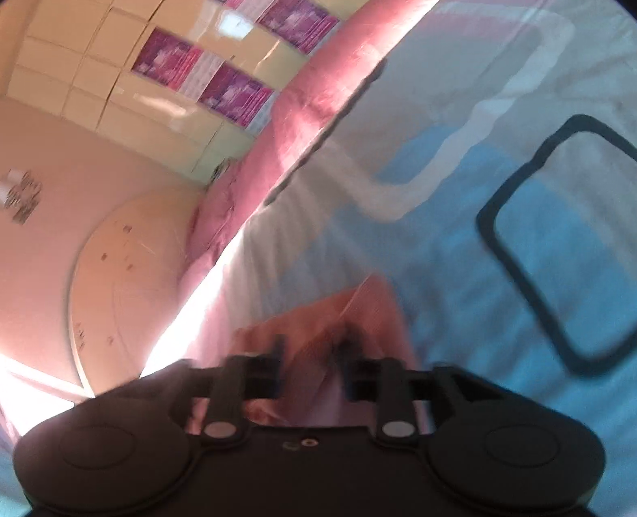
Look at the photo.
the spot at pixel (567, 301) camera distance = 0.107 metres
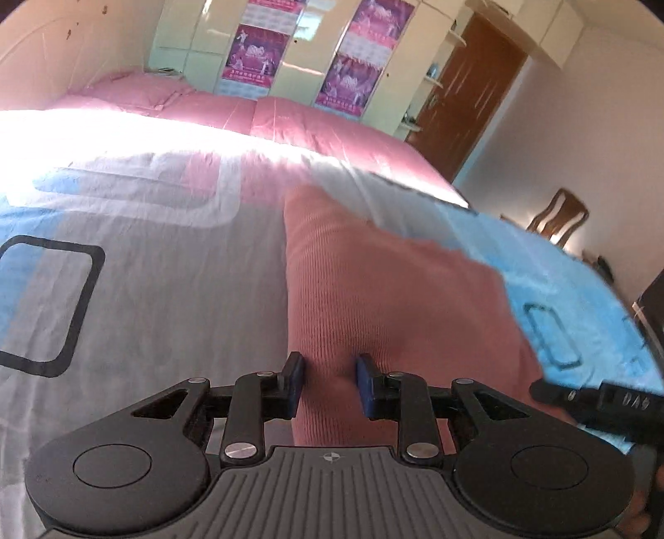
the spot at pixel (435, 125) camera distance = 2.832 metres
